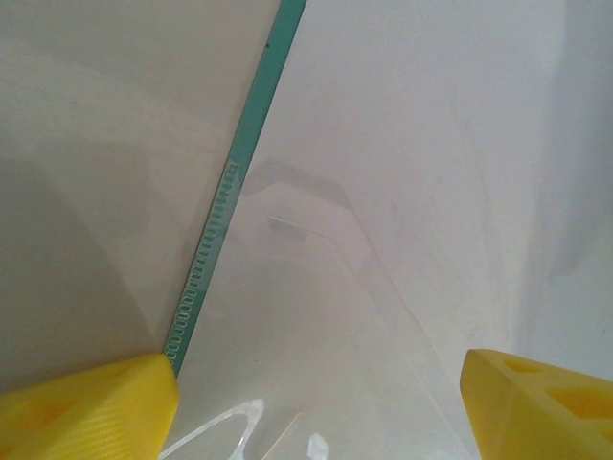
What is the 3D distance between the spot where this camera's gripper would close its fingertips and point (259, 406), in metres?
0.024

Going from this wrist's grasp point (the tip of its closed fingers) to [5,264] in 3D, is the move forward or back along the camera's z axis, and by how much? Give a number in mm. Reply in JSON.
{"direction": "back", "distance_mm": 19}

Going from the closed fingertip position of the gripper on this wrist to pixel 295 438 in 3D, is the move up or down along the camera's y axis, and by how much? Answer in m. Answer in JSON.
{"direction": "down", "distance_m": 0.028}

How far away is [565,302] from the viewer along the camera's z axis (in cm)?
18.8

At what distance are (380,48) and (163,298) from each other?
0.096 meters

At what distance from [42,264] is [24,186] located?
0.016m

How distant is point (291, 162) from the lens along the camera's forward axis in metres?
0.104

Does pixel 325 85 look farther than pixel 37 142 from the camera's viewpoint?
Yes

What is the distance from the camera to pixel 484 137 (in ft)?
0.475

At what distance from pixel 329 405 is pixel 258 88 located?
0.096m

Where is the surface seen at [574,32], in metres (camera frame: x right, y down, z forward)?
(0.122, -0.090, 0.171)

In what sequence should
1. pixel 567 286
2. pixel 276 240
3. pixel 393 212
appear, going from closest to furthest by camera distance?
pixel 276 240 → pixel 393 212 → pixel 567 286

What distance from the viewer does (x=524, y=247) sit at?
0.165 metres

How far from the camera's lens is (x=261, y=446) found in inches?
4.21

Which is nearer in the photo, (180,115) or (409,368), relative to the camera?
(180,115)

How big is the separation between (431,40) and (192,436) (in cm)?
14.1

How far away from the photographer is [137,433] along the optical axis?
0.080 meters

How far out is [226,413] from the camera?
3.96 inches

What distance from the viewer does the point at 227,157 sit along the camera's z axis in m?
0.095

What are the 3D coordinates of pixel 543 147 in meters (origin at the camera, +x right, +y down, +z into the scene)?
(0.105, -0.037, 0.166)

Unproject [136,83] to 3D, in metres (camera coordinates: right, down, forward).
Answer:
(-0.038, -0.032, 0.083)

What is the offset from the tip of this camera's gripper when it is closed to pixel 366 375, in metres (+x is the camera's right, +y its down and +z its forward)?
(0.018, 0.013, 0.031)

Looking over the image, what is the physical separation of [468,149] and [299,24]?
3.08 inches

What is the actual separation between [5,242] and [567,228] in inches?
8.53

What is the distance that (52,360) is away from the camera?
8.0 cm

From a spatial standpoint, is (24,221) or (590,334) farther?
(590,334)

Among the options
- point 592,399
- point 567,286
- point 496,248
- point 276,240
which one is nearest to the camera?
point 592,399
